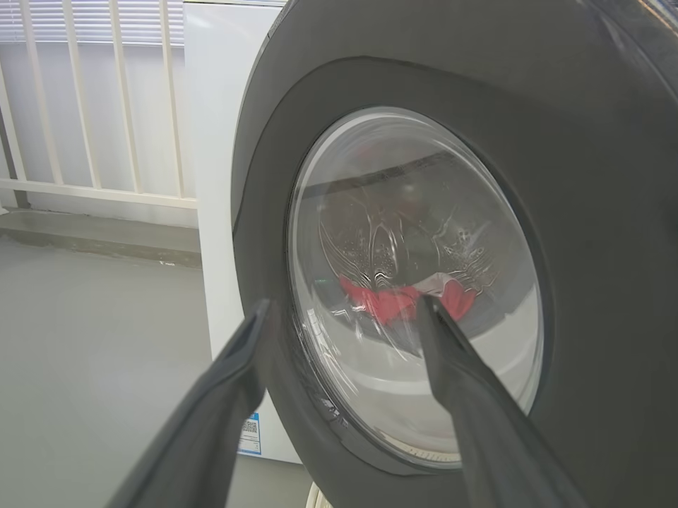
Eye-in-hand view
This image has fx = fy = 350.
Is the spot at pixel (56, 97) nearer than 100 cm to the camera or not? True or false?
false
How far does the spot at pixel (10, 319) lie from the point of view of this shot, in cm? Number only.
107
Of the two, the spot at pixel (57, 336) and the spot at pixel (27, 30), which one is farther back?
spot at pixel (27, 30)
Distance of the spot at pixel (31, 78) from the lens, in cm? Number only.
137
